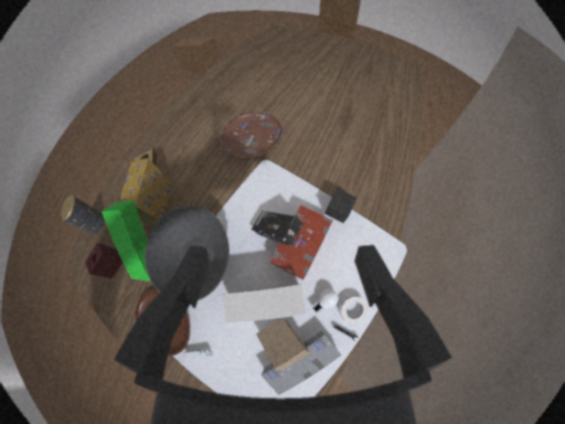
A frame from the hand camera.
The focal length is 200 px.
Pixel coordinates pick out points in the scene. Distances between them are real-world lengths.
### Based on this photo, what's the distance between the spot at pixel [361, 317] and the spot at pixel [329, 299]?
72mm.

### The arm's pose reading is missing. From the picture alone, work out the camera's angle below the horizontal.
69°.

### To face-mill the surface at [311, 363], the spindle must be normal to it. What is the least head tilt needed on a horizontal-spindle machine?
90°.

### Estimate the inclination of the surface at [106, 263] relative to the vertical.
0°.

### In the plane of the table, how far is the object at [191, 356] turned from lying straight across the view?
19°.

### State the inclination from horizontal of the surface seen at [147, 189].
90°.

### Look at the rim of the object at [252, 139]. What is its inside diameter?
145mm.

